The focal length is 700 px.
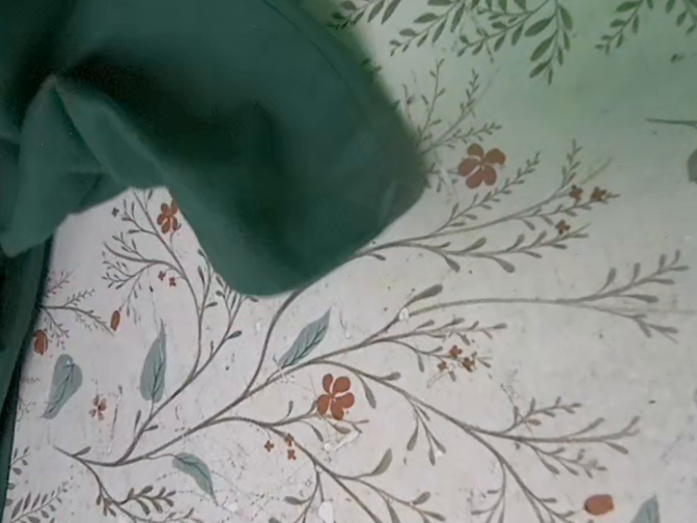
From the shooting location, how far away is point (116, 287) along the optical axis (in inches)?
12.23

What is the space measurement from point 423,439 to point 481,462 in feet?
0.07

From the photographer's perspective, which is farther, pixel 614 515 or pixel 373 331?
pixel 373 331

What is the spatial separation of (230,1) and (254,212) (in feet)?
0.22

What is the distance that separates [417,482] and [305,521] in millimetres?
48

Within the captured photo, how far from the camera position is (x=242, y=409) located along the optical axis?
0.882 ft

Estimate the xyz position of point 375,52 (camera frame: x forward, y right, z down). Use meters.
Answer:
(0.250, 0.010, -0.068)

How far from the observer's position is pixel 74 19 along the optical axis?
0.859ft

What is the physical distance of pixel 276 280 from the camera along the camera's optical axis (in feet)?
0.82

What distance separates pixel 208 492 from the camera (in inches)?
10.80

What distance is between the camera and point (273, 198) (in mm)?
252

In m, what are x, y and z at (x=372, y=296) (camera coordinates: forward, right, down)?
(0.243, 0.009, 0.012)

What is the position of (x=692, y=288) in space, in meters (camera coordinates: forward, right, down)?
(0.189, 0.095, 0.008)

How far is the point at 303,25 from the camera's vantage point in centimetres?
24.6

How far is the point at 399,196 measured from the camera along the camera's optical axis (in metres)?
0.24

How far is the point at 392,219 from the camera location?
0.790ft

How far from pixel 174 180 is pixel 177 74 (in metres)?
0.04

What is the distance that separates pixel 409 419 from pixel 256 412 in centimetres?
6.5

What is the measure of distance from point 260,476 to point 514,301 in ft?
0.38
